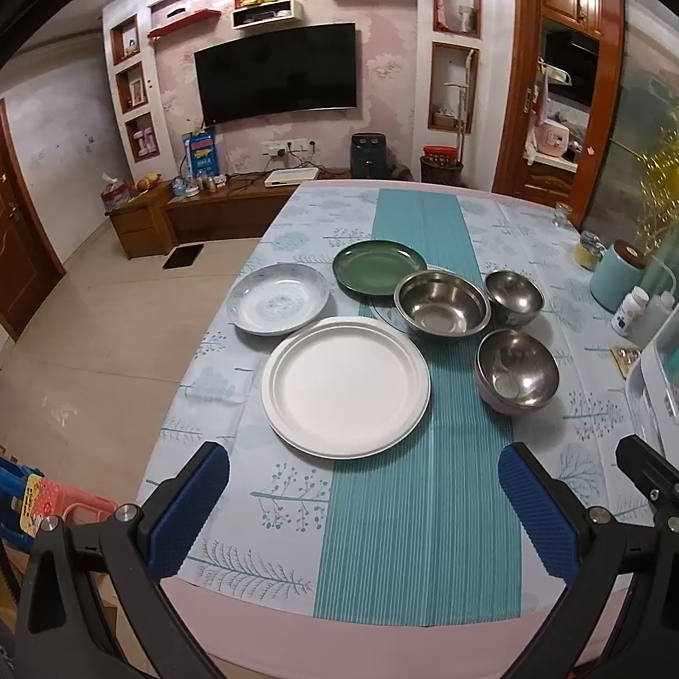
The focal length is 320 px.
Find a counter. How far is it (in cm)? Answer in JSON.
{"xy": [268, 502], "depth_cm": 33.0}
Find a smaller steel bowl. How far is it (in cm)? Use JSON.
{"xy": [513, 297], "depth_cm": 50.0}
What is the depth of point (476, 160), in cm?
171.9
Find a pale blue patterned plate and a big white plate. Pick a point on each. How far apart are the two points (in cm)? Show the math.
Pale blue patterned plate: pixel (279, 297), depth ≈ 54.1 cm
Big white plate: pixel (345, 386), depth ≈ 43.1 cm
Gap in the image plane ≈ 18.7 cm
Depth gap = 54.1 - 43.1 = 11.0 cm
Total distance = sqrt(gap in the image plane^2 + depth gap^2) = sqrt(18.7^2 + 11.0^2) = 21.7 cm
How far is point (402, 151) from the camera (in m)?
1.82
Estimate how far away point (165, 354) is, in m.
1.42
